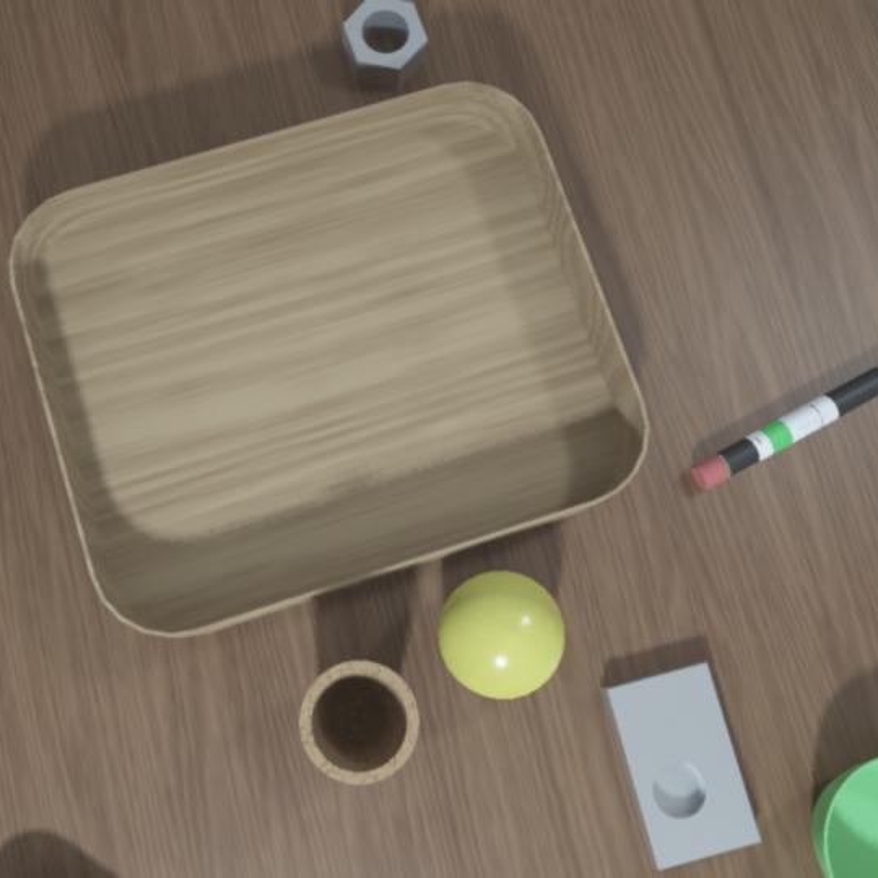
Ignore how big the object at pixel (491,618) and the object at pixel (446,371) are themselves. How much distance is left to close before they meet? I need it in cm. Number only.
1.4
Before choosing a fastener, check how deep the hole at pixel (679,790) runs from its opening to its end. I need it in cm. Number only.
0.8
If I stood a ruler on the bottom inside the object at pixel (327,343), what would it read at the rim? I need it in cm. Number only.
3.7
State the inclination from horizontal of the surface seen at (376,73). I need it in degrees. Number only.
89
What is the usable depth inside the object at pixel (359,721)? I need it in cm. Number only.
6.3
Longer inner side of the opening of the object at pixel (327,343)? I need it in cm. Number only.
26.1
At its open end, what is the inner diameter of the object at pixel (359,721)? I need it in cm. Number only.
3.9
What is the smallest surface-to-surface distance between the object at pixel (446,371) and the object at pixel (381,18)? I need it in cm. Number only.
2.4
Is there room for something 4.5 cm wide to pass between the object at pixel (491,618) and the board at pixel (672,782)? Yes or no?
No.
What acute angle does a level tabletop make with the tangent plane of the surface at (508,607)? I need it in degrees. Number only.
25
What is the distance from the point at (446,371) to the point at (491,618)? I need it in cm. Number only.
13.5
